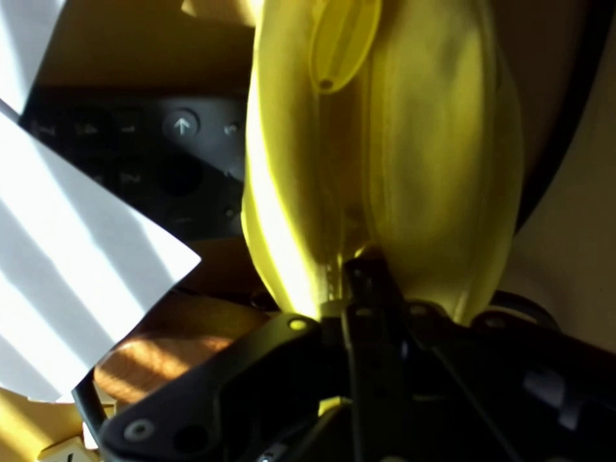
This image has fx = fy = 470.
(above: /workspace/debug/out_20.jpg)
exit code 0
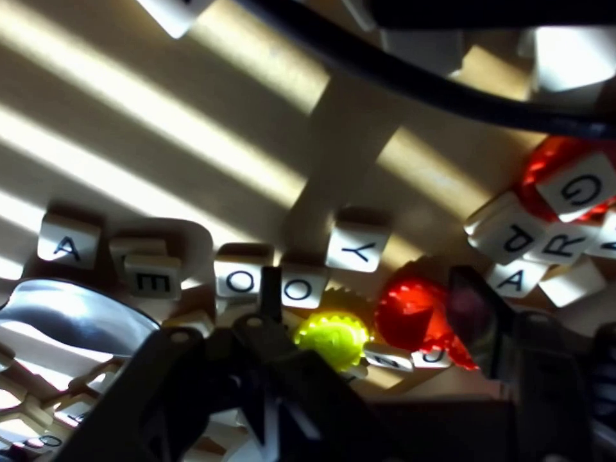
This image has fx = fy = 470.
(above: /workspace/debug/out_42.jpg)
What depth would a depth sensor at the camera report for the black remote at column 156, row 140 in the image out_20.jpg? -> Approx. 12.1 cm
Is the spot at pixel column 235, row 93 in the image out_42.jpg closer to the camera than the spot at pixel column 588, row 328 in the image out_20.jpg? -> Yes
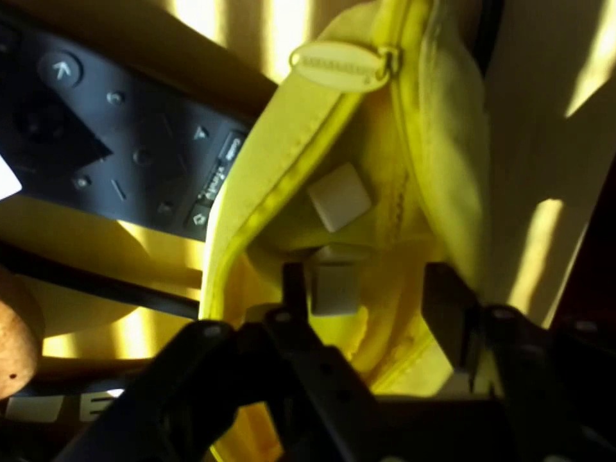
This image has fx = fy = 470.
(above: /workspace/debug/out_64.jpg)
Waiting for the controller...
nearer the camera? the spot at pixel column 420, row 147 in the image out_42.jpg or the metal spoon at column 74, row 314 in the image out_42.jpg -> The spot at pixel column 420, row 147 in the image out_42.jpg
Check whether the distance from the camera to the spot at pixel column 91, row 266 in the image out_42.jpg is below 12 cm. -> No
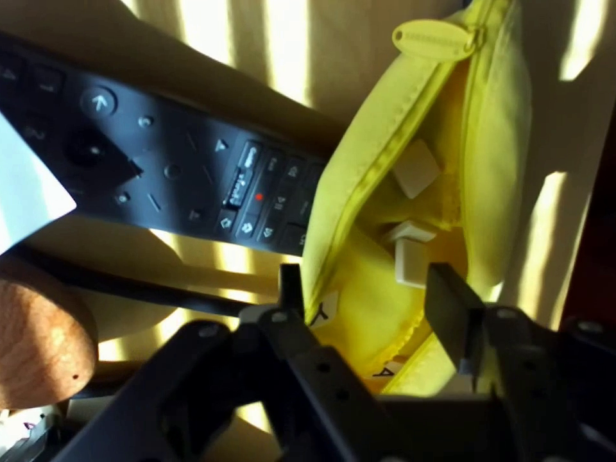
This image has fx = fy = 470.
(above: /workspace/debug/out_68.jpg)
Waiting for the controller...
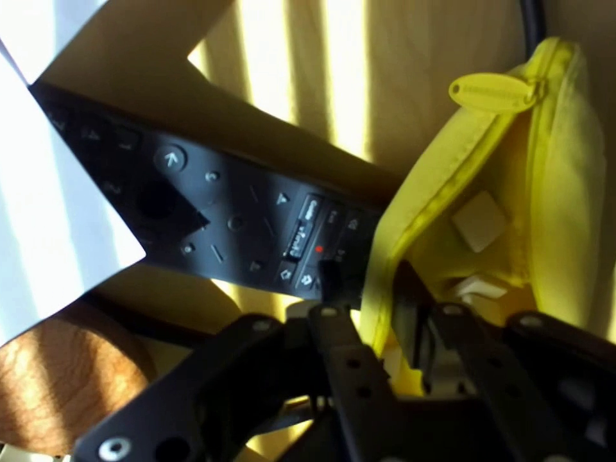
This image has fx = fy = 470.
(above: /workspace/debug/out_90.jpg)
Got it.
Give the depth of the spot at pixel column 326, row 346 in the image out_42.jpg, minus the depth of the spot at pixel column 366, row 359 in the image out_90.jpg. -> 8.7 cm
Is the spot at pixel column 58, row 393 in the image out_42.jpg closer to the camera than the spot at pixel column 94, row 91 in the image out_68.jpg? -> No
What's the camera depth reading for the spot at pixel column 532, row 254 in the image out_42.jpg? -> Approx. 16.3 cm
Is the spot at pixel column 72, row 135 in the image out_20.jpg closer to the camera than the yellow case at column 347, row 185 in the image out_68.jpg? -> Yes
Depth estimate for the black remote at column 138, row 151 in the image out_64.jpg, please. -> Approx. 13.2 cm
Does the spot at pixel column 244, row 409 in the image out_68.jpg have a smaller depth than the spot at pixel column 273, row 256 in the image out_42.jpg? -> No
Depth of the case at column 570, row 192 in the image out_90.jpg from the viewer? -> Approx. 16.1 cm
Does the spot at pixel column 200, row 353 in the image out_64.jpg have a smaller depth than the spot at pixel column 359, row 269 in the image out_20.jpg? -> Yes
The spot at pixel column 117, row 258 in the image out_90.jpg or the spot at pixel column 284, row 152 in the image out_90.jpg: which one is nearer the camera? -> The spot at pixel column 117, row 258 in the image out_90.jpg
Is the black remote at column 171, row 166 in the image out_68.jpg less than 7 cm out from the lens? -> No
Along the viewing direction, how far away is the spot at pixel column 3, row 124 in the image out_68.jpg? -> Approx. 11.4 cm
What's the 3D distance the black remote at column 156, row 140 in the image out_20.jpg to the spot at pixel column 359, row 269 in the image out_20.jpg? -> Approx. 7.0 cm
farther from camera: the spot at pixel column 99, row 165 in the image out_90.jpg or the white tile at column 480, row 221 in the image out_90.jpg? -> The white tile at column 480, row 221 in the image out_90.jpg
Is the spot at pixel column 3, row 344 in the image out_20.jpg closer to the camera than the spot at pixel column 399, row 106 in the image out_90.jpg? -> Yes
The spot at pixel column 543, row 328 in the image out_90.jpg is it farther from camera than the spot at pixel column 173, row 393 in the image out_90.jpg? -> Yes
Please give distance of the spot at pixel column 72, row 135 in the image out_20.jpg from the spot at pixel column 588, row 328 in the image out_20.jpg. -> Approx. 28.6 cm
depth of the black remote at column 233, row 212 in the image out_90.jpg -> Approx. 15.6 cm
